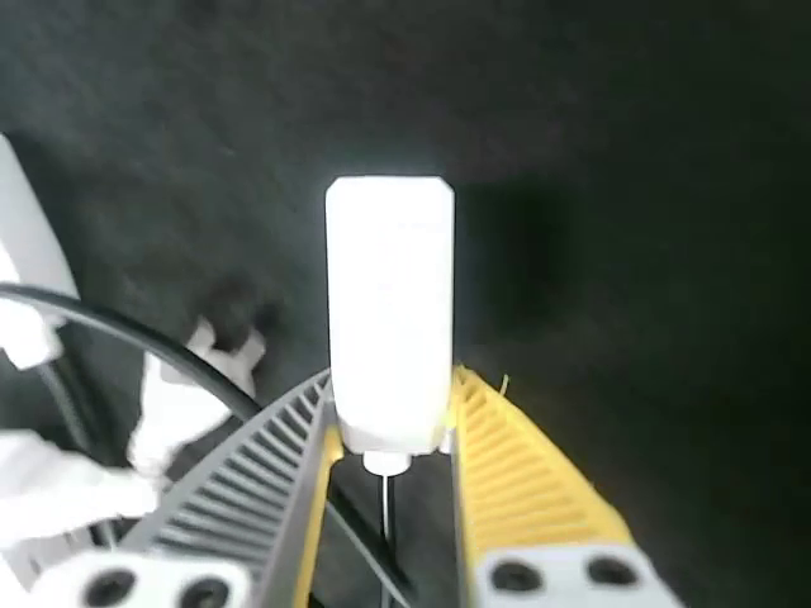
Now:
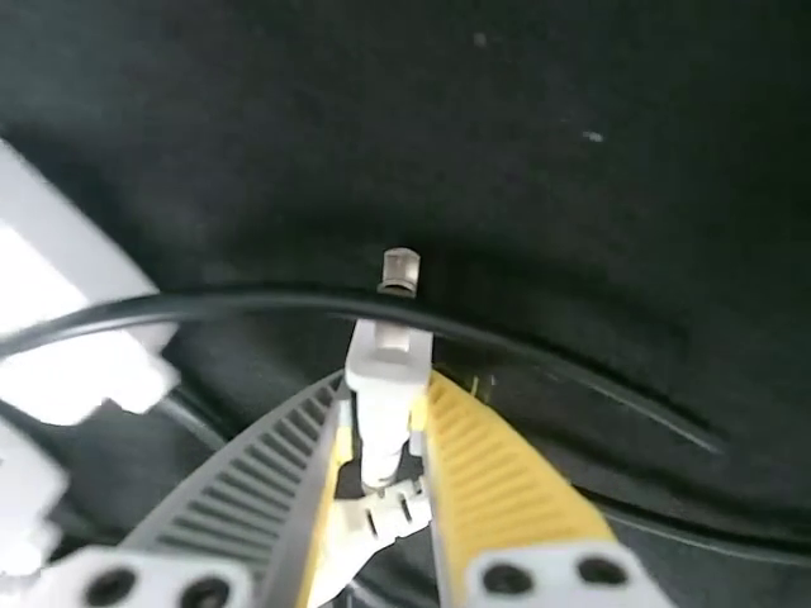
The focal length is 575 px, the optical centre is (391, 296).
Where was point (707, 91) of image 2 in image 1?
[464, 276]
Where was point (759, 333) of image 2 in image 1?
hidden
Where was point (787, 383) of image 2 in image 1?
hidden
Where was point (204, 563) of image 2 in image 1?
on the gripper
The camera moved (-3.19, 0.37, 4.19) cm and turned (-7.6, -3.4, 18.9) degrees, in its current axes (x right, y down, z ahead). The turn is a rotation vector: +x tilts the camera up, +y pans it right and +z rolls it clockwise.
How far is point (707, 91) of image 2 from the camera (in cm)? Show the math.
Match in image 1: (464, 276)
Lens distortion: small
With the camera's turn undone = (464, 276) rotated by (7.6, 3.4, -18.9) degrees = (476, 171)
Parallax in x = 476 − 707 = -231 px
Pixels from centre = 476 − 391 = 85 px
Depth = (focal length × move right − pixels from centre × move ahead) / parallax = (575 × (-3.19) − 85 × 4.19) / (-231) = (-1834.25 − 356.15) / (-231) = -2190.4 / (-231) = 9.5 cm
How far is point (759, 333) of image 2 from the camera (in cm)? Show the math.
Match in image 1: hidden, so can't triangulate
Depth by eye ≈ 11.3 cm
